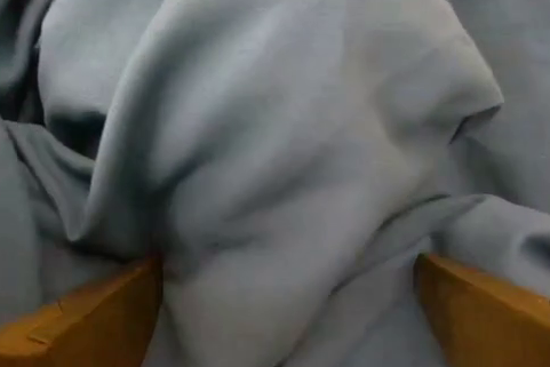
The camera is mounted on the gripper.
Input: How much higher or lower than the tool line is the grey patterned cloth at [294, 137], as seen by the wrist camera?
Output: 4.1cm up
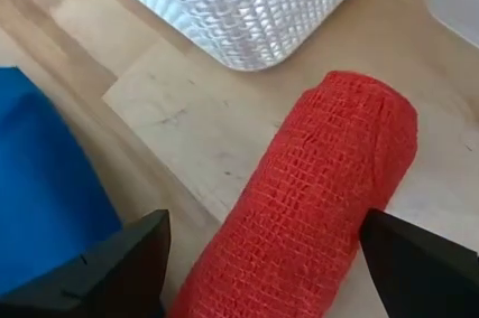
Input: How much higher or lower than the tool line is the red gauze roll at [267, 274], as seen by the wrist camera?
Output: 0.8cm down
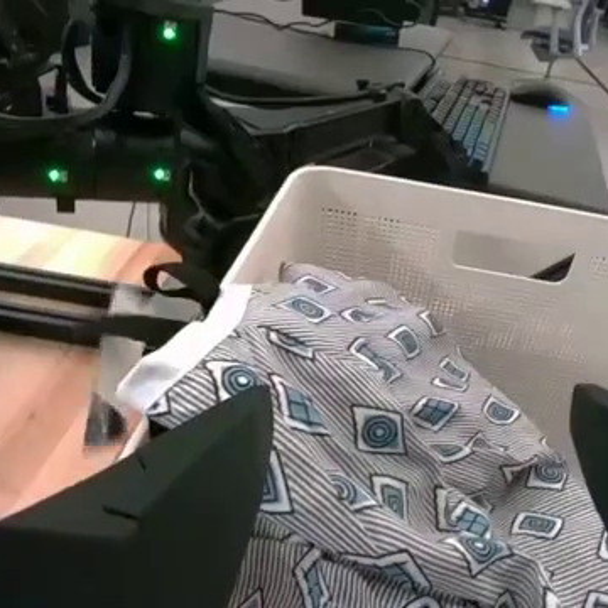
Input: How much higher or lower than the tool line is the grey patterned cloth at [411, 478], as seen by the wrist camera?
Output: 5.5cm down
